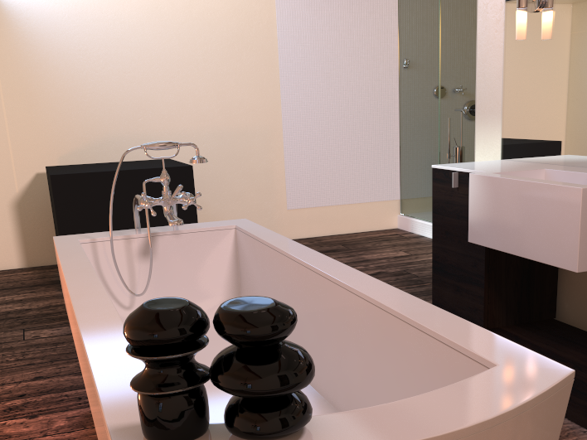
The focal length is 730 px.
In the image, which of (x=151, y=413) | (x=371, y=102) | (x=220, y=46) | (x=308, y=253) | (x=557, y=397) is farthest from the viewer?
(x=371, y=102)

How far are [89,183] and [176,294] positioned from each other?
1.88m

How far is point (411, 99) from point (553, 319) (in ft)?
11.4

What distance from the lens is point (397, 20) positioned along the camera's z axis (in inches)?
250

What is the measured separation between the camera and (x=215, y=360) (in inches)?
41.6

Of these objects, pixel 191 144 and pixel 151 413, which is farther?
pixel 191 144

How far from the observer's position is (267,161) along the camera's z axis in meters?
6.11

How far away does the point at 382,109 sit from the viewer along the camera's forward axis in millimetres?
6398

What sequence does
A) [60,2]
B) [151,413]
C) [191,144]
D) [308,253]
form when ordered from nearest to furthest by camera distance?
[151,413], [308,253], [191,144], [60,2]

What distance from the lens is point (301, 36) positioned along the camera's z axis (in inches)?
239

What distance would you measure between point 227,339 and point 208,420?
16 cm

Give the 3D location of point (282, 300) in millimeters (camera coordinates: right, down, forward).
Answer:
(-39, 278, 2523)

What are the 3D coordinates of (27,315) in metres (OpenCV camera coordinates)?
(-1.54, 0.55, 4.25)

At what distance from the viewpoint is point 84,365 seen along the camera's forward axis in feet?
5.43

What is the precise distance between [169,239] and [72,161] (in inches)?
115

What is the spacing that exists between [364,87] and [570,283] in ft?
11.9

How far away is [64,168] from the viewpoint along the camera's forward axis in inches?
195

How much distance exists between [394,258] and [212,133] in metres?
1.77

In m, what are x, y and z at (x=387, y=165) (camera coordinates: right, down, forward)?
(0.83, -0.48, 6.49)

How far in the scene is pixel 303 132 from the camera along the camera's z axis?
618 cm

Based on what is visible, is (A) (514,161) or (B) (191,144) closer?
(B) (191,144)

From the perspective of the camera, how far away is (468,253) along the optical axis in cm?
300

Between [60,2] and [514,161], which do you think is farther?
[60,2]
